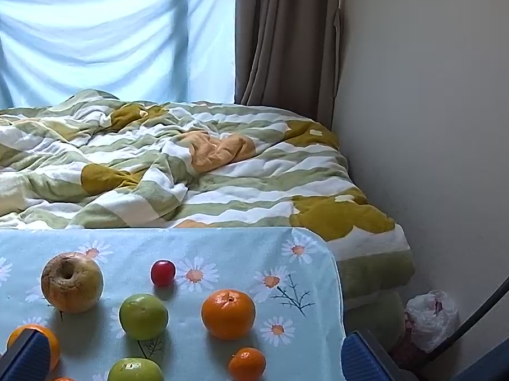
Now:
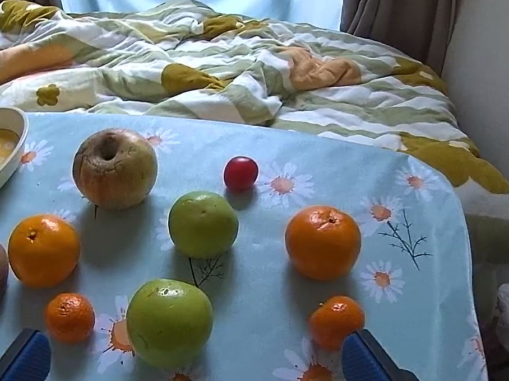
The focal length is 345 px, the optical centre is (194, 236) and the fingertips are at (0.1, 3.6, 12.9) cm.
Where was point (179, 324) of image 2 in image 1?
out of view
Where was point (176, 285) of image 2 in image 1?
[135, 360]
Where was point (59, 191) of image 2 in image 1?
[27, 302]
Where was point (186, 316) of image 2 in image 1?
[147, 379]
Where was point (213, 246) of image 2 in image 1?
[153, 330]
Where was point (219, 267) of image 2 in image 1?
[159, 343]
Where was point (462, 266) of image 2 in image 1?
[335, 308]
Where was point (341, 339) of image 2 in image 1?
[254, 375]
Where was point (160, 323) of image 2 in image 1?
out of view
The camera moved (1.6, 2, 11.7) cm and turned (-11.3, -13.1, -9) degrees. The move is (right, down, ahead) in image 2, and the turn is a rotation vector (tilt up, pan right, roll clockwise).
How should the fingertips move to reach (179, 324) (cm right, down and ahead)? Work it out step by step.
In image 1: out of view, so can't triangulate
Depth ≈ 19.0 cm
Right of the camera ≈ -0.9 cm
Down from the camera ≈ 5.0 cm
Offset = (right, down, depth) - fingertips = (-0.9, 5.0, 19.0) - (0.1, 3.6, 12.9) = (-1.0, 1.4, 6.1) cm
Between the fingers? no
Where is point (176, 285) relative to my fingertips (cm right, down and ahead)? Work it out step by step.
In image 1: (135, 360)
Lens distortion: too large to triangulate
Depth ≈ 20.5 cm
Right of the camera = (x - centre x) · depth / focal length = (176 - 194) · 20.5 / 345 = -1.1 cm
Down from the camera = (y - centre y) · depth / focal length = (285 - 236) · 20.5 / 345 = 2.9 cm
Offset = (right, down, depth) - fingertips = (-1.1, 2.9, 20.5) - (0.1, 3.6, 12.9) = (-1.2, -0.7, 7.6) cm
Between the fingers? no
